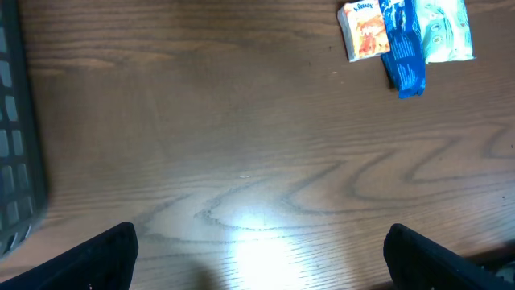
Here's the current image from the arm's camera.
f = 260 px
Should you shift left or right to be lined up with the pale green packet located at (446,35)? Right.
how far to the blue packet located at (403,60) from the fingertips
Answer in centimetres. About 37.1 centimetres.
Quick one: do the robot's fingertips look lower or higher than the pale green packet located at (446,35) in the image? Lower.
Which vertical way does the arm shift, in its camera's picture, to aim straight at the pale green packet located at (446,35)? Up.
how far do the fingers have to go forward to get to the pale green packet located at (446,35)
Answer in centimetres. About 33.5 centimetres.
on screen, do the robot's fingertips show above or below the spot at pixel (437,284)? Above.
